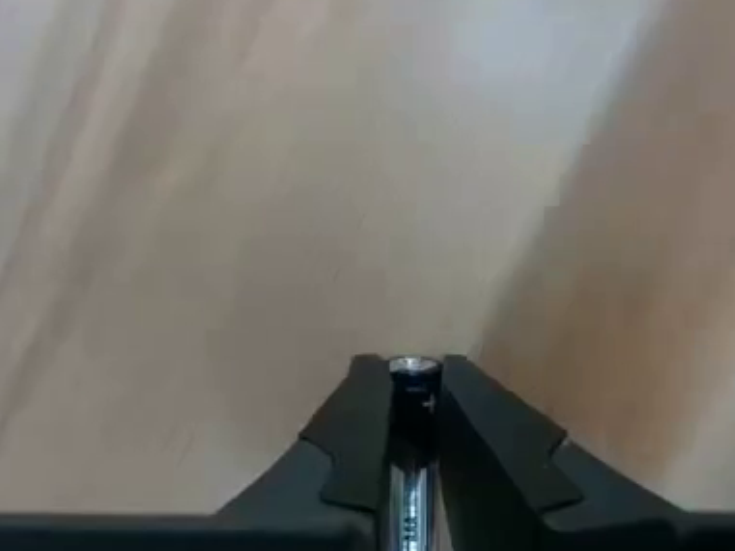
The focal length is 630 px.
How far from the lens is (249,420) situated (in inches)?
4.45

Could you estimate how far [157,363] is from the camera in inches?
4.36

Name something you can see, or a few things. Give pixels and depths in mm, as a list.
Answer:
- battery [409, 505]: 103 mm

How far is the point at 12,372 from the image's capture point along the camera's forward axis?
109 millimetres

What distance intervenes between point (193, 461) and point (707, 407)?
9.6 cm

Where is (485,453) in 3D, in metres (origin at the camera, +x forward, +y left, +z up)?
(0.072, -0.013, -0.020)

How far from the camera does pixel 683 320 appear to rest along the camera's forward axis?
0.378ft

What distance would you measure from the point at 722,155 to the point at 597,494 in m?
0.078

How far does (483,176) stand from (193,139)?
50 millimetres

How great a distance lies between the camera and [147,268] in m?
0.109

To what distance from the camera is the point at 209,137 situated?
10.7 cm

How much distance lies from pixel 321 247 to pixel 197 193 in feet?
0.076

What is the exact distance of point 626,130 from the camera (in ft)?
0.362

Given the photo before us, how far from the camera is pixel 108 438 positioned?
0.367 ft

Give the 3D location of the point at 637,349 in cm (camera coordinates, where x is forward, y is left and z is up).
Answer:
(11.5, -5.0, -1.4)
